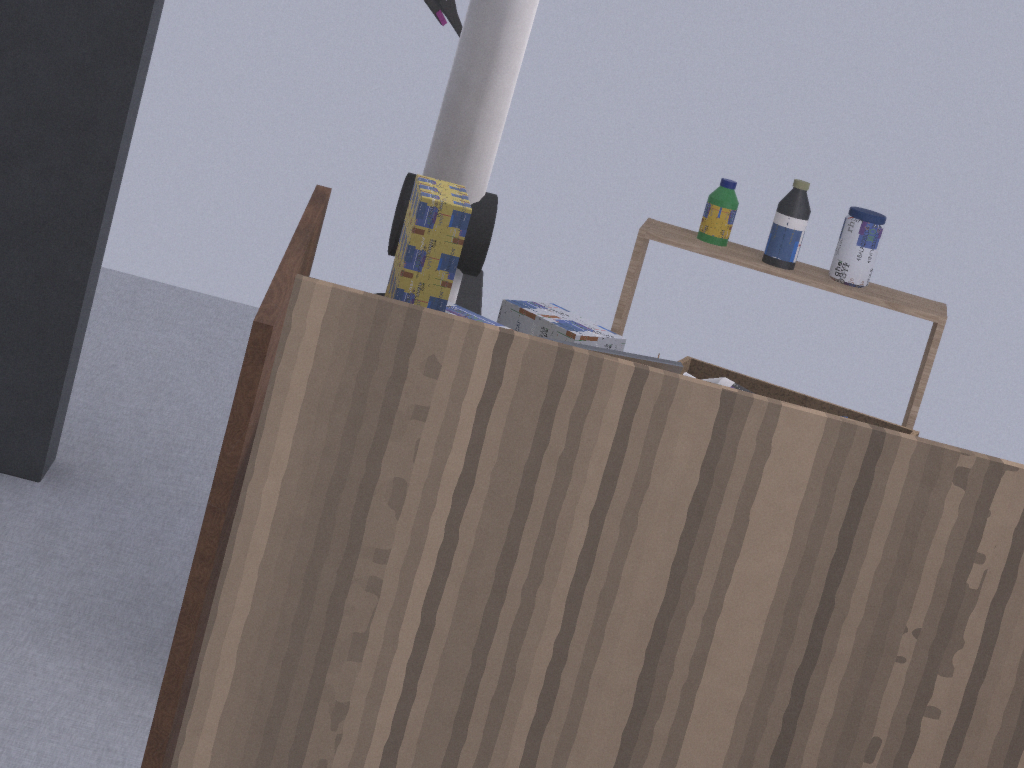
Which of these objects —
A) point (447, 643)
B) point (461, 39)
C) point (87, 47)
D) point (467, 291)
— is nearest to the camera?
point (447, 643)

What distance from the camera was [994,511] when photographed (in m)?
2.45

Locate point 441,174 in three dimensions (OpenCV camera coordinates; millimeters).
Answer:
(-86, -256, 3283)

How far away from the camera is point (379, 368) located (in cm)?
241.6

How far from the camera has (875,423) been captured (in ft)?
10.67

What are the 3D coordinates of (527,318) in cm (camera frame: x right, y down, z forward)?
(1.9, -8.0, 327.4)

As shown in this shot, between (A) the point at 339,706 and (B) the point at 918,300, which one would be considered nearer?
(A) the point at 339,706

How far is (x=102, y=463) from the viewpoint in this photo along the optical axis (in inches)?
222.87

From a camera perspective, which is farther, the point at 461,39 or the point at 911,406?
the point at 911,406

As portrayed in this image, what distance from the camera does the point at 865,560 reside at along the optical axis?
8.058 feet

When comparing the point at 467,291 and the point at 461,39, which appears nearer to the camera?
the point at 461,39

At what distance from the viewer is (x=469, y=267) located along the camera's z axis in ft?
10.88

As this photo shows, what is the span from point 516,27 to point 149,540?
7.411 feet

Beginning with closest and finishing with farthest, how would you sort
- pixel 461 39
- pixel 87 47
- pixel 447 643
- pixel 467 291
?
pixel 447 643, pixel 461 39, pixel 467 291, pixel 87 47

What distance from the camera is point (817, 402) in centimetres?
327.1

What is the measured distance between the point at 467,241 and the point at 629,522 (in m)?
0.91

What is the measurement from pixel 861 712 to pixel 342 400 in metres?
0.56

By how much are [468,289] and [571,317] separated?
1.41 meters

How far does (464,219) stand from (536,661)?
68.6cm

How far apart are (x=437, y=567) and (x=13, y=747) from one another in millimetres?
1812

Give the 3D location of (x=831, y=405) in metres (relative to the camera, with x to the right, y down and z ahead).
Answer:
(0.389, 0.026, 3.266)

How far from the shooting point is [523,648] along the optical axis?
2.47m

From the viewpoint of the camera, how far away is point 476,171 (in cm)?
328.2
